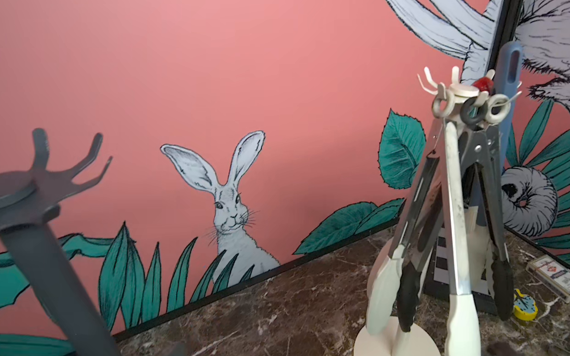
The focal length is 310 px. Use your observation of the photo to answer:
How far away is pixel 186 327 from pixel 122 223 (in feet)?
0.655

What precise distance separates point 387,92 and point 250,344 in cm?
52.4

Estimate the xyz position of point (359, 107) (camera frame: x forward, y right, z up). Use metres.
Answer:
(0.623, 0.156, 0.136)

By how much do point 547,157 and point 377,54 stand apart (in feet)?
1.526

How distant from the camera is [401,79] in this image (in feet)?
2.089

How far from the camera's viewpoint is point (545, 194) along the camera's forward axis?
2.145 feet

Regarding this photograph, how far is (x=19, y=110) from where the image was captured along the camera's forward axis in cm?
42.8

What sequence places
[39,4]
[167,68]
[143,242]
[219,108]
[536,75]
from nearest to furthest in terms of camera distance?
[39,4]
[167,68]
[219,108]
[143,242]
[536,75]

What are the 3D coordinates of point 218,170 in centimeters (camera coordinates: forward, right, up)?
(55.7, -11.1, 1.1)

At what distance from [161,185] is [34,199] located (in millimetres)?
372

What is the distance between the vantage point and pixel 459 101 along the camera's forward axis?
0.810ft

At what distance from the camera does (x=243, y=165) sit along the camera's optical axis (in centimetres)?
57.3

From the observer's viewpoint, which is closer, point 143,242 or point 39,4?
point 39,4

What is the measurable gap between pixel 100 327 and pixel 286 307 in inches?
15.88

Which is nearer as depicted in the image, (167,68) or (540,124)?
(167,68)

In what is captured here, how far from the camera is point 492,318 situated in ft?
1.647

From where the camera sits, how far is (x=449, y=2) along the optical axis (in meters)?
0.599

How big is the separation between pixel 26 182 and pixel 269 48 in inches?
16.14

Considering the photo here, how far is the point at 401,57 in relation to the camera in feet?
2.018

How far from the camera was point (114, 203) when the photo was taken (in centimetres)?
51.2

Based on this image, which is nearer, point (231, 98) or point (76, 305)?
point (76, 305)

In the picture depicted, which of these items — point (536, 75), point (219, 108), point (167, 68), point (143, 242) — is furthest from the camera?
point (536, 75)

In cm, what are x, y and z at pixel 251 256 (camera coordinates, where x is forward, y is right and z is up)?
(65.8, -6.6, -15.5)
